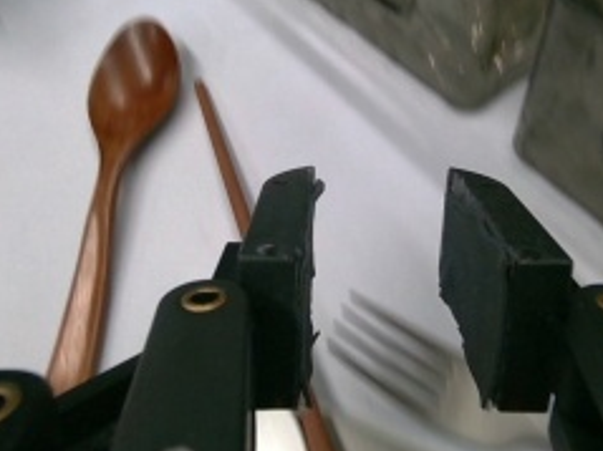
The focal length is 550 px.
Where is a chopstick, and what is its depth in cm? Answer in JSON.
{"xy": [311, 422], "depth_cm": 15.2}
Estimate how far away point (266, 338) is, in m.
0.07
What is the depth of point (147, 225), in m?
0.21
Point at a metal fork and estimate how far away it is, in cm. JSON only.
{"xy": [389, 353], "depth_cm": 17.2}
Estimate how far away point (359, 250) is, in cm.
19.5
